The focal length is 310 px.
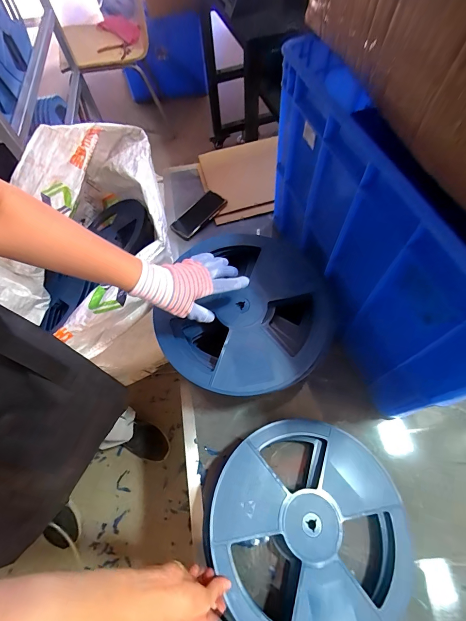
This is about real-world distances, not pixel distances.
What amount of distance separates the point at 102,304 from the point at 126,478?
65.9cm

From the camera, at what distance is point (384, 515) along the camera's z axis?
1.658 feet

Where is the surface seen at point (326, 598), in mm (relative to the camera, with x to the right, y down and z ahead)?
(137, 420, 446)

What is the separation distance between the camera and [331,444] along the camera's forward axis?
1.819 feet

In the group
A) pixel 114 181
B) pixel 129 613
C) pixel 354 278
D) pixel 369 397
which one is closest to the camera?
pixel 129 613

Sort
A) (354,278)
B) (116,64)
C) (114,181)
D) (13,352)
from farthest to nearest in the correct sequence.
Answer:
1. (116,64)
2. (114,181)
3. (354,278)
4. (13,352)

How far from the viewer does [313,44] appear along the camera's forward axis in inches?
20.12

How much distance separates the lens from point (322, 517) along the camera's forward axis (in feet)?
1.646

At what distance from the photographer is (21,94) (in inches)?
35.26

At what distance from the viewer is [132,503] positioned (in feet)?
3.084

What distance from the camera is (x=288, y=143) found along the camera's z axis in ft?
1.986

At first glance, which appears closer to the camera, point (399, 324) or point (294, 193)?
point (399, 324)

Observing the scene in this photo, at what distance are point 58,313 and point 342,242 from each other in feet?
2.716

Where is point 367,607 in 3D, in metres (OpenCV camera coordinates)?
(0.194, 0.430, 0.443)

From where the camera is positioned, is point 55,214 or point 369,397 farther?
point 369,397

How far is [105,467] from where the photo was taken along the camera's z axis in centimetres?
98.3

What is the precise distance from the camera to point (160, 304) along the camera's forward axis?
45.3 centimetres

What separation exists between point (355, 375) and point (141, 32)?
65.58 inches

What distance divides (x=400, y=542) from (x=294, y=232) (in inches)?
23.17

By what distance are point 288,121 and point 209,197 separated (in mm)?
336

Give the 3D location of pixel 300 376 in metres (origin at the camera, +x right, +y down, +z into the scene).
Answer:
(0.117, 0.114, 0.533)

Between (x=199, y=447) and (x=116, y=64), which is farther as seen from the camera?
(x=116, y=64)

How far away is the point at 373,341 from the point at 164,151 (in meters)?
1.637
